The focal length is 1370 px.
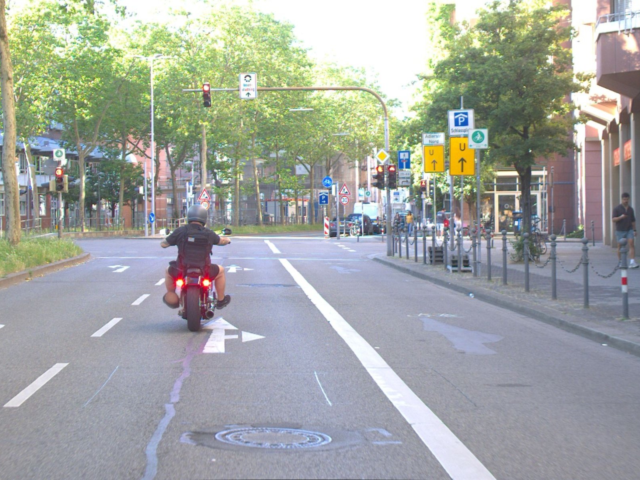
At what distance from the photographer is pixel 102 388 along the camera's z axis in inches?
477

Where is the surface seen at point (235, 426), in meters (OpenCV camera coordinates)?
(-0.61, 1.34, 9.94)

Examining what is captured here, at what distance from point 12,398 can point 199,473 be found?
376 cm

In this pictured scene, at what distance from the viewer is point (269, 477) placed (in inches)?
321

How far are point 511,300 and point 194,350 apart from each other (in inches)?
366

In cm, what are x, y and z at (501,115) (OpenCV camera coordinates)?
(482, -328, 3645)

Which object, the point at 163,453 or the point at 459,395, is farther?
the point at 459,395

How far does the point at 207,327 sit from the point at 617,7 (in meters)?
24.9

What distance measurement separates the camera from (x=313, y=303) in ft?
80.7

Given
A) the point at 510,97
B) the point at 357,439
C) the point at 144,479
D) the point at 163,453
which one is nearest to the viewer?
the point at 144,479

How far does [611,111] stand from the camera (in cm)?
4623

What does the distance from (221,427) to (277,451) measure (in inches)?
39.2

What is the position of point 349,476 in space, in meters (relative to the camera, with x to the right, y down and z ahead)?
(0.17, 1.40, 8.17)

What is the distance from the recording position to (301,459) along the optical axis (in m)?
8.82

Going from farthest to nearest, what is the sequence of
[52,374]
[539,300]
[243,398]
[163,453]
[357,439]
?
1. [539,300]
2. [52,374]
3. [243,398]
4. [357,439]
5. [163,453]

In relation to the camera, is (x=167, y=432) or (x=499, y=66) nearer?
(x=167, y=432)

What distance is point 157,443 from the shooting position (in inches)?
369

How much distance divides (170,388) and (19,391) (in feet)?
4.42

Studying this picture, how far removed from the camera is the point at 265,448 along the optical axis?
9.27m

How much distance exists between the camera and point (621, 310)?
2066 cm

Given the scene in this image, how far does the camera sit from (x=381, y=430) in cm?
985

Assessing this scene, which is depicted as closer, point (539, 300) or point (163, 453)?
point (163, 453)

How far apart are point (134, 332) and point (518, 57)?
1985cm
